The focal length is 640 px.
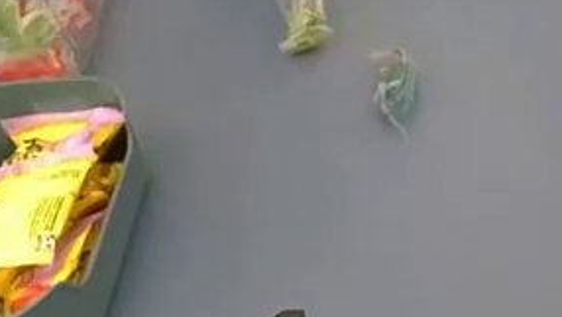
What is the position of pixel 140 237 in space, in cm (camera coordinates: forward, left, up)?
(37.4, 7.7, -4.5)

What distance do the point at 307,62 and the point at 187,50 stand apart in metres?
0.092

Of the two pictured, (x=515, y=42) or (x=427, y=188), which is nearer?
(x=427, y=188)

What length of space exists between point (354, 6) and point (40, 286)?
11.35 inches

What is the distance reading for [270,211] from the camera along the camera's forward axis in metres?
0.365

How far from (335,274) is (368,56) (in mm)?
172

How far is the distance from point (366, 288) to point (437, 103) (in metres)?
0.137

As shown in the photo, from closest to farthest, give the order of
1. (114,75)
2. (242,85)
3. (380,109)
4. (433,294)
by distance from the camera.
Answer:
(433,294) → (380,109) → (242,85) → (114,75)

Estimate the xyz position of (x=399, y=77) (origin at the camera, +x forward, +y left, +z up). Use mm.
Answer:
(410, -77, 51)

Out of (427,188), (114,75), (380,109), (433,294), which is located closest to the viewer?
(433,294)

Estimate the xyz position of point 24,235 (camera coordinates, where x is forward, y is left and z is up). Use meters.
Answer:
(0.321, 0.119, -0.037)

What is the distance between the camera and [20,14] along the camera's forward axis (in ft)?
1.504

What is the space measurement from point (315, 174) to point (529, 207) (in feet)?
0.406

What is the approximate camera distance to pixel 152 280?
35.2 cm

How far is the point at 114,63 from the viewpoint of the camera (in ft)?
1.610

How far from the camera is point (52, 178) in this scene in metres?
0.345

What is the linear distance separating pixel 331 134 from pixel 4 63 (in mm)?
226

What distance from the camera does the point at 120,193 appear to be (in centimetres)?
35.3

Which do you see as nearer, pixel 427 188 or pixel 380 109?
pixel 427 188

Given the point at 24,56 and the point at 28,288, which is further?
the point at 24,56

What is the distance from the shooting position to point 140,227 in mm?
380

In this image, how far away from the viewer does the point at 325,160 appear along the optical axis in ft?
1.253

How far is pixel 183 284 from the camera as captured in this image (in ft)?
1.134
